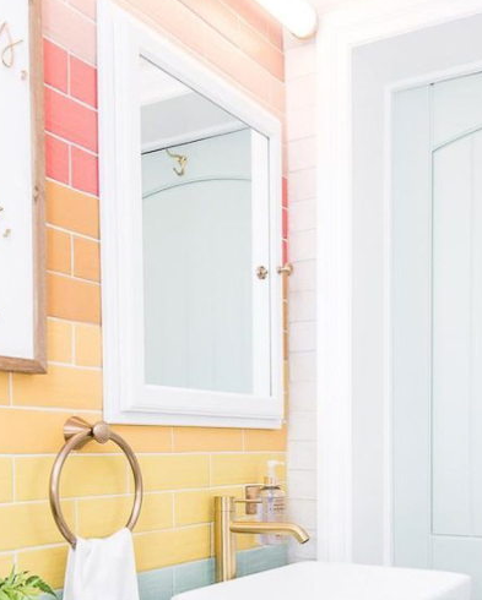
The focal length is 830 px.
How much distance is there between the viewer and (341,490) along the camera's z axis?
1787 mm

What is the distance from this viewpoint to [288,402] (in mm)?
1878

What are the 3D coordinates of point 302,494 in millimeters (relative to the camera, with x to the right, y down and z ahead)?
(139, 442, 1829)

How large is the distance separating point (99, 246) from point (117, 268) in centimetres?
4

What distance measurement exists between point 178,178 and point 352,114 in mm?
519

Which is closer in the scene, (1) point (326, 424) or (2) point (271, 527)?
(2) point (271, 527)

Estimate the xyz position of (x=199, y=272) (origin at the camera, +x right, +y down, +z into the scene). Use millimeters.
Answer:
(-77, -44, 1634)

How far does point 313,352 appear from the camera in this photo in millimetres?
1865

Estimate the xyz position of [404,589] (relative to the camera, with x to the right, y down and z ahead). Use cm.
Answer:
(28, 49, 133)

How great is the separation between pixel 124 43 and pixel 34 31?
0.20 meters

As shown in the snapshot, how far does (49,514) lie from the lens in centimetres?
125

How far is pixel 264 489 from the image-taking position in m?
1.61

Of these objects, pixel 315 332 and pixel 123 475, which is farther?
pixel 315 332

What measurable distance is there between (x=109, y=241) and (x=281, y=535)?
675 mm

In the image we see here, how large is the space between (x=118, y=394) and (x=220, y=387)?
0.98ft

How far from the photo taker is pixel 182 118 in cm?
164

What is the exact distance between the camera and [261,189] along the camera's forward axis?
1.86 meters

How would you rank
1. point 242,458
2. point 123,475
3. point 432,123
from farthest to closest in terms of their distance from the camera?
point 432,123 > point 242,458 > point 123,475

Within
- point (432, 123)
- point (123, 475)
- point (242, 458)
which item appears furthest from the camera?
point (432, 123)

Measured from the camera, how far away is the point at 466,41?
1888mm

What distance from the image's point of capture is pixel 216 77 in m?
1.74

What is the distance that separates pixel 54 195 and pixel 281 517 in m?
0.76

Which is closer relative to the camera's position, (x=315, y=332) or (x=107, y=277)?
(x=107, y=277)
